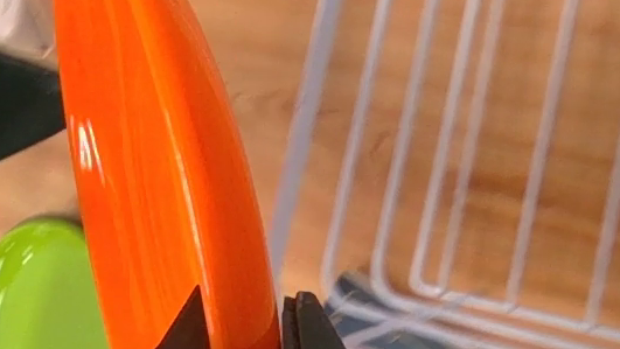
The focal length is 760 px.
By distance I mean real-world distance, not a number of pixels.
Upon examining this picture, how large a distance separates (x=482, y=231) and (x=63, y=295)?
10.33 inches

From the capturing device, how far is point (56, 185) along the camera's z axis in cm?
48.6

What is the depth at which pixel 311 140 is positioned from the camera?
390 millimetres

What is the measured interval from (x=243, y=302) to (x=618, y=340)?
24.6 centimetres

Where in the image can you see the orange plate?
[139, 98]

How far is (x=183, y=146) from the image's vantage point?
0.319ft

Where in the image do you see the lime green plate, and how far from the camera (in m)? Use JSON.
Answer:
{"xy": [26, 335], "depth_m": 0.462}

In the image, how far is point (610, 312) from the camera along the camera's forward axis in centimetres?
30.4

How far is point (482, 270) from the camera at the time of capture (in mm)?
333

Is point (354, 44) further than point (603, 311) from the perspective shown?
Yes

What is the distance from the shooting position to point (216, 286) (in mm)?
96

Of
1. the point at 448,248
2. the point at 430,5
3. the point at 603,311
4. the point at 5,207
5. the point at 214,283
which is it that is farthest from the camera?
the point at 5,207

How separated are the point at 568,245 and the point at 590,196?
2.2 centimetres

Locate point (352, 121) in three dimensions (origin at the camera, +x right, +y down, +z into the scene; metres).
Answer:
(0.020, -0.026, 0.380)

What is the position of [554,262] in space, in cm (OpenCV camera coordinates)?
(10.1, 3.7, 31.8)

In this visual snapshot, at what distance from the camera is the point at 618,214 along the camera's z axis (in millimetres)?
309

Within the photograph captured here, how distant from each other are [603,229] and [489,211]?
0.047m

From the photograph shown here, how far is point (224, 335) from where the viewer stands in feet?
0.322

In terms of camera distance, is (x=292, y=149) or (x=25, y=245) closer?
(x=292, y=149)
